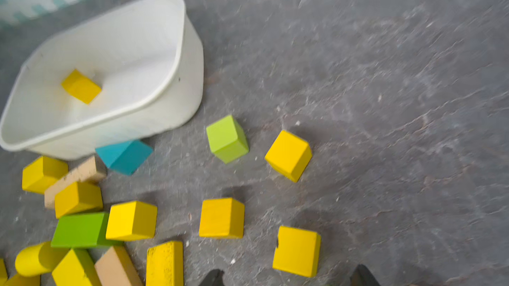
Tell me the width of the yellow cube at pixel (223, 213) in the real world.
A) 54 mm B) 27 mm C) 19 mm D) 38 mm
D
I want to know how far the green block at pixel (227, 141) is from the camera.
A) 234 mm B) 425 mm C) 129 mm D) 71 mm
A
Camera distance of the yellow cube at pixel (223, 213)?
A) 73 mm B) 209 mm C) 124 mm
B
